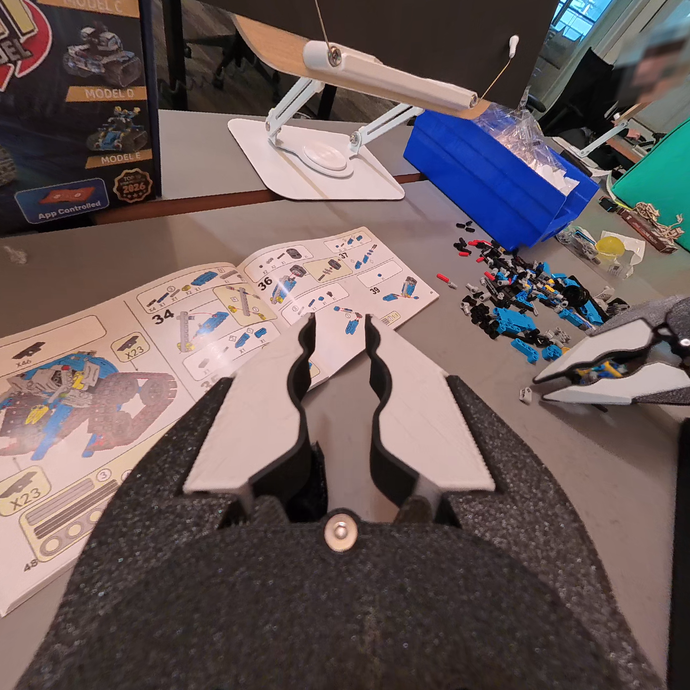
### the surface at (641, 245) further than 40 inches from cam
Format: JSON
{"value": false}

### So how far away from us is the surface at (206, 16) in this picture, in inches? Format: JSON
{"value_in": 89.2}

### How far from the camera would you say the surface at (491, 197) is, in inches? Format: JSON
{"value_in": 17.8}

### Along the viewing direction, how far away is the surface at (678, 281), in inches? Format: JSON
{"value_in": 29.3}

